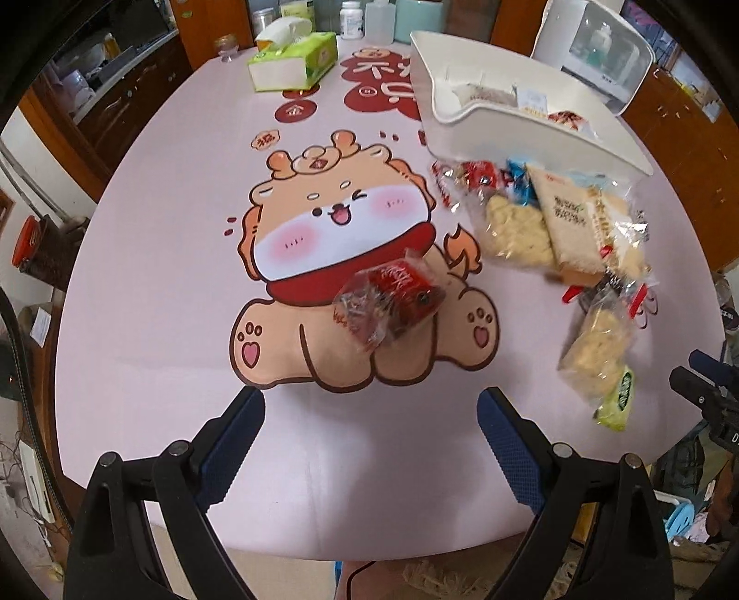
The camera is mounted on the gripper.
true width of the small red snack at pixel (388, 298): 2.7 inches
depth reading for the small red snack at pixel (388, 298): 7.0 inches
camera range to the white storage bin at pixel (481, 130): 8.2 inches
